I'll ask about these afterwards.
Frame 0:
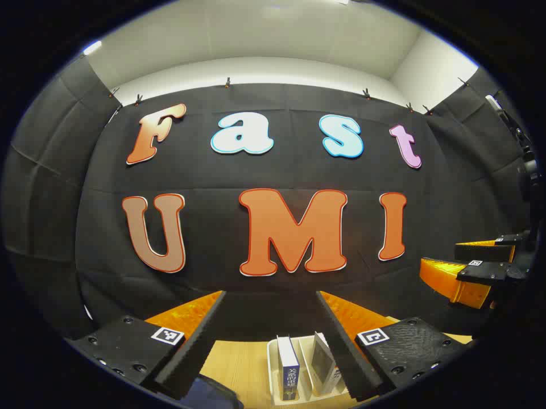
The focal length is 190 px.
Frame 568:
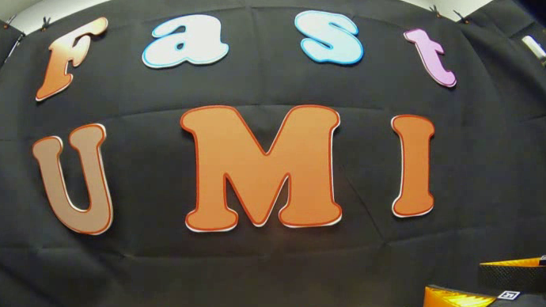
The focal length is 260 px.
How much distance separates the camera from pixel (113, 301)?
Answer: 0.495 metres
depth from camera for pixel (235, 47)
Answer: 0.581 metres
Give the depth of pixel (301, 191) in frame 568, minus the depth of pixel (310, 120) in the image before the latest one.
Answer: -0.091 metres
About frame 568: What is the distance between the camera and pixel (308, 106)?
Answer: 0.568 metres
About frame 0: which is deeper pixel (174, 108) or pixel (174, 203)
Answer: pixel (174, 108)
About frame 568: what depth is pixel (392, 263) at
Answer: 0.573 metres
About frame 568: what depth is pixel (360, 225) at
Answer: 0.563 metres
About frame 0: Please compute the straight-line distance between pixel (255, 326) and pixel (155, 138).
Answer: 0.931 metres
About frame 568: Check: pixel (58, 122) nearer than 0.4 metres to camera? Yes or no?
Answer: no
